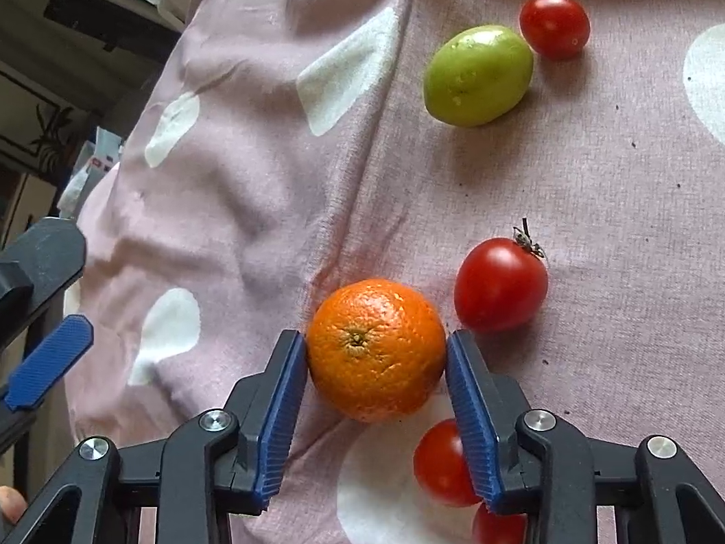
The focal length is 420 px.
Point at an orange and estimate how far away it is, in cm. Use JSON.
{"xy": [375, 349], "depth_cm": 10.7}
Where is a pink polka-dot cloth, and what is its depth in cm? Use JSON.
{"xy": [688, 243], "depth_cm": 10.9}
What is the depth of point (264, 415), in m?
0.079
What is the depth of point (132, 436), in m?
0.199
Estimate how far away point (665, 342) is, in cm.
10.3
